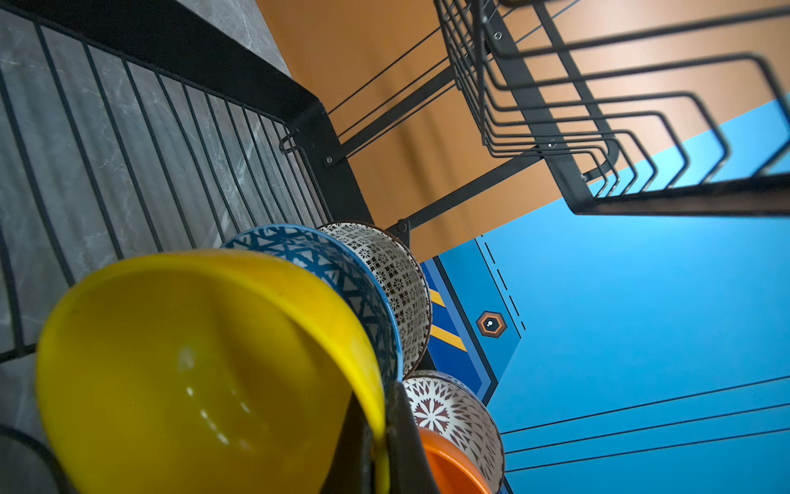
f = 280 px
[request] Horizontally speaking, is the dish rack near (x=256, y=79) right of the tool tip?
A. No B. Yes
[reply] A
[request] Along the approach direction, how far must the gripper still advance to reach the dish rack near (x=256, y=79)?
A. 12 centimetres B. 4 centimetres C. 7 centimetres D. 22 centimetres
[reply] D
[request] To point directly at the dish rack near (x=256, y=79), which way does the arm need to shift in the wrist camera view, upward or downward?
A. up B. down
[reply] A
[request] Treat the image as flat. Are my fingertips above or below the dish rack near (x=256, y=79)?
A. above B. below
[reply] B
